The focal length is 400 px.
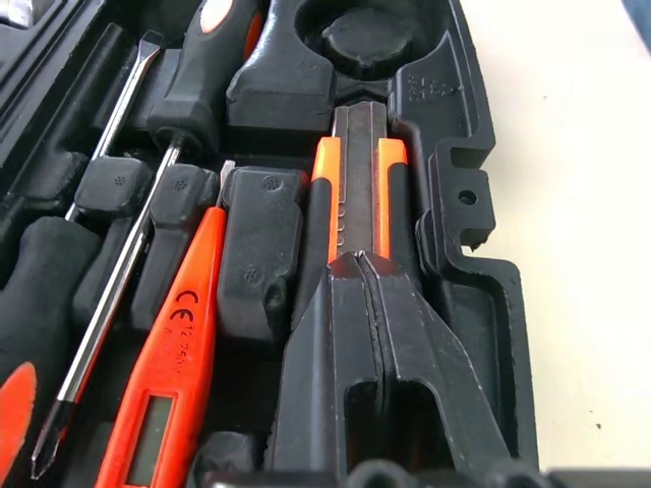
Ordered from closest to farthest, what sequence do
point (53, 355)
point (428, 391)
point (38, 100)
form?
point (428, 391) → point (53, 355) → point (38, 100)

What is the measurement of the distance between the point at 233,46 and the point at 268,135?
0.04 metres

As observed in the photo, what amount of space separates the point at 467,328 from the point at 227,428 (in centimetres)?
5.8

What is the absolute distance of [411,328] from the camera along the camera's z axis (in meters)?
0.07

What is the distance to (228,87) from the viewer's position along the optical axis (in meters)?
0.13

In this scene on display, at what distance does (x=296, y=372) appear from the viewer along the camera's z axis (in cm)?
6.2

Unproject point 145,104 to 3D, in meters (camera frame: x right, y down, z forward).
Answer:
(-0.059, -0.047, 0.132)

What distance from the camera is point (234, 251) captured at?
0.321 feet

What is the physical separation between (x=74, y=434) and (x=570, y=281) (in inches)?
5.49

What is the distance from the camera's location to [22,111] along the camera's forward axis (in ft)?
0.39

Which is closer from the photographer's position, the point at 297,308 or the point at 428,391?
the point at 428,391

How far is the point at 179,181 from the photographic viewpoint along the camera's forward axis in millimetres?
110

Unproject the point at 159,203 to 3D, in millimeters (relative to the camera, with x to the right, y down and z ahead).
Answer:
(-44, -11, 107)

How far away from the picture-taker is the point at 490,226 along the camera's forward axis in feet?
0.31

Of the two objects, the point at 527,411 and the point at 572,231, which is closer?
the point at 527,411

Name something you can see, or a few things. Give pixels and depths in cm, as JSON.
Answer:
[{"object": "orange tester pen", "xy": [179, 336], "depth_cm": 8.6}, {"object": "orange-black utility knife", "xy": [355, 173], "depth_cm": 11.2}]

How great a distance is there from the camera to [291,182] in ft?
0.36

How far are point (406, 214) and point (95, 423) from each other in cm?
8.9
